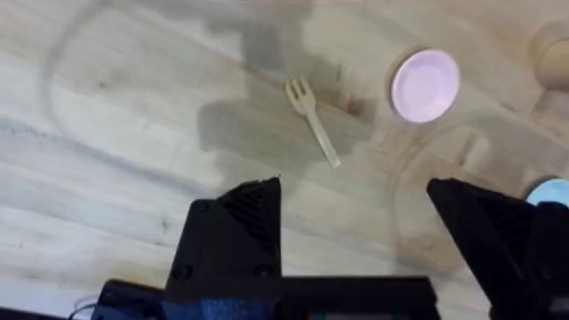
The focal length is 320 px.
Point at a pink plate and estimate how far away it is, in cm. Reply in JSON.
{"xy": [426, 85], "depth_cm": 36.0}
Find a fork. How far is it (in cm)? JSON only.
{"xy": [313, 120], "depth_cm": 35.3}
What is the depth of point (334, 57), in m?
0.335
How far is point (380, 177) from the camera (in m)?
0.397
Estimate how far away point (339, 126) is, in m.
0.363
